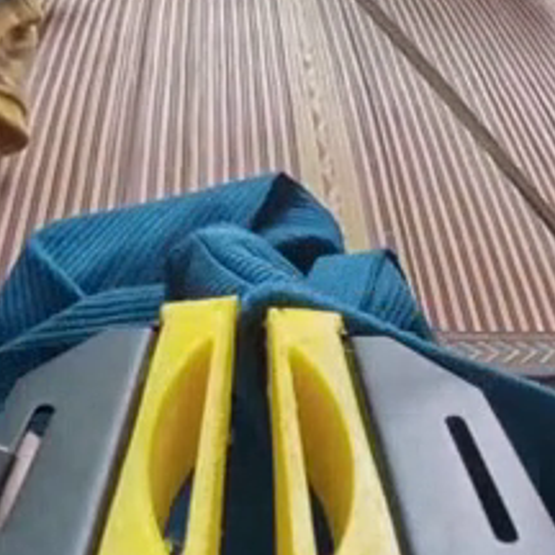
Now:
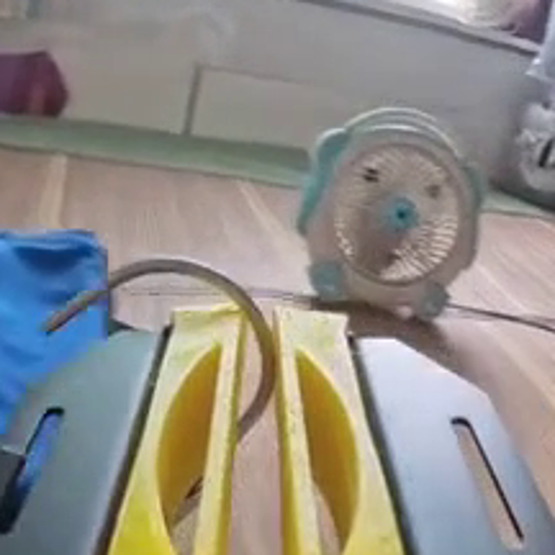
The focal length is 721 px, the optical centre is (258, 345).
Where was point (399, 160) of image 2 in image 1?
out of view
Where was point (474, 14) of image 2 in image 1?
out of view
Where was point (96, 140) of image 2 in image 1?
out of view
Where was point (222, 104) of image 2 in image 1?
out of view
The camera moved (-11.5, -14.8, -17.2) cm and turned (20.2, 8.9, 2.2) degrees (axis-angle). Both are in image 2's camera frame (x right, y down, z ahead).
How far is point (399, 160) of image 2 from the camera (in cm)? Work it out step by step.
Same point in image 1: out of view, so can't triangulate
Depth by eye ≈ 114.8 cm
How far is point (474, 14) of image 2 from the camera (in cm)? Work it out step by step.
Same point in image 1: out of view, so can't triangulate
Depth by eye ≈ 217.1 cm
